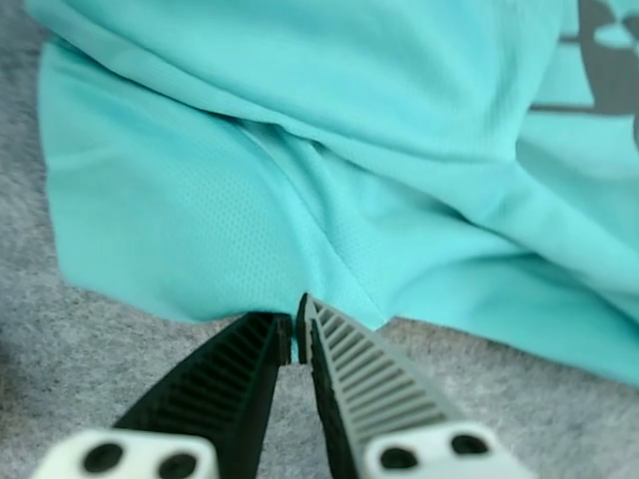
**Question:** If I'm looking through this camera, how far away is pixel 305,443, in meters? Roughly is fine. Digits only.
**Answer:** 0.23

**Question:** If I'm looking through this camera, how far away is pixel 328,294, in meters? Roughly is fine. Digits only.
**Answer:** 0.14

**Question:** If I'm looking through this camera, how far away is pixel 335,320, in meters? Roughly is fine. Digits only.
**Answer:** 0.12

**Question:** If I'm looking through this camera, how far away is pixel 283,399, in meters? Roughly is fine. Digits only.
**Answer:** 0.21

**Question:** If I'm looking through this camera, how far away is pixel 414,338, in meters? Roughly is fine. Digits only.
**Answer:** 0.20

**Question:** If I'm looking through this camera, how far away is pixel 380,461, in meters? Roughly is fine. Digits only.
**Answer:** 0.07

